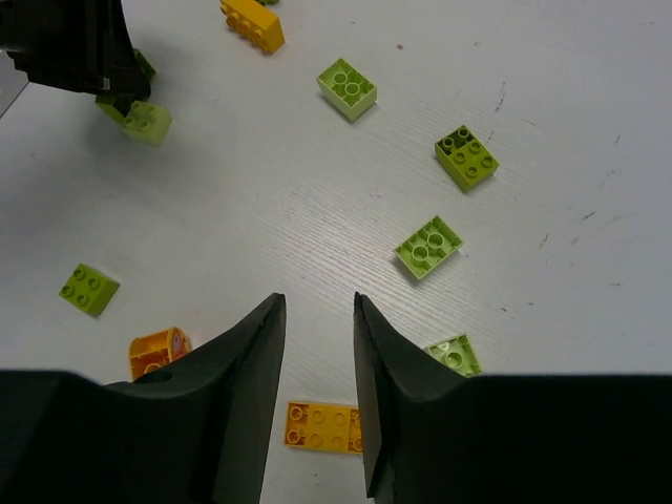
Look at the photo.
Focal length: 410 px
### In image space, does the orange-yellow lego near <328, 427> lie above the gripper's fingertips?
no

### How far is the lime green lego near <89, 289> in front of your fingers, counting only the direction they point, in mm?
113 mm

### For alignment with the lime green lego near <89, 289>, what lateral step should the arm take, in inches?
7.9 in to the left

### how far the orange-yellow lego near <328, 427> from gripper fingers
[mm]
184 mm

